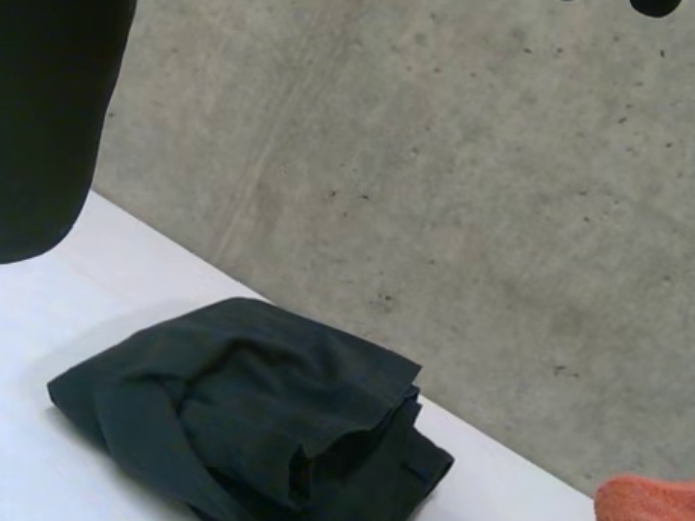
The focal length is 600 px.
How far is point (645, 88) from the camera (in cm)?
60.1
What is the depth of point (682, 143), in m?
0.59
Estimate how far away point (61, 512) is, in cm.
32.5
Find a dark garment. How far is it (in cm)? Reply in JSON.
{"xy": [260, 415], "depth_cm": 34.8}
